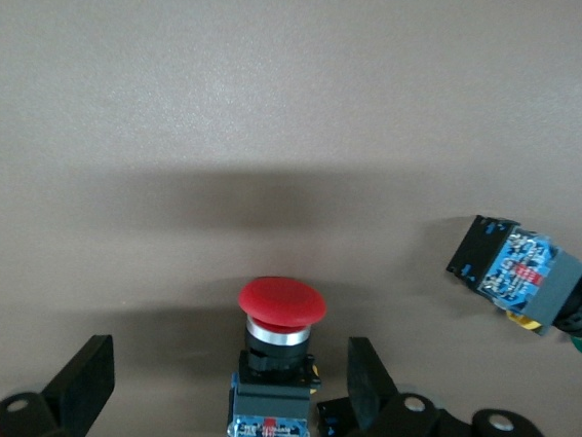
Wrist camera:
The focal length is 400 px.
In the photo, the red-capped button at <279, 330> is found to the right of the gripper.
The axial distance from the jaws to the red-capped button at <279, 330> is 8 mm.
